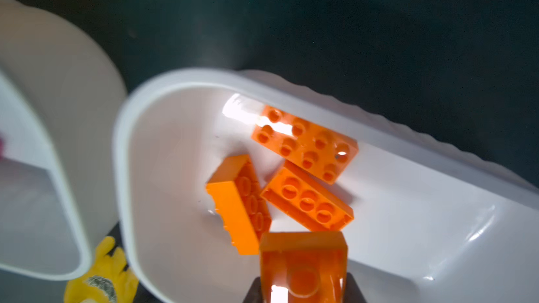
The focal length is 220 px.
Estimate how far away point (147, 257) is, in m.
0.132
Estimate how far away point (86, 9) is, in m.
0.126
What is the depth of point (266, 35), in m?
0.123
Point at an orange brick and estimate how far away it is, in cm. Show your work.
Position in the image: (314, 147)
Opposite edges: (257, 119), (347, 164)
Apparent span = sqrt((347 - 257)^2 + (164 - 119)^2) = 101 px
Physical span: about 6.0 cm
Depth = focal length * physical span / apparent span = 220 * 6.0 / 101 = 13.1 cm
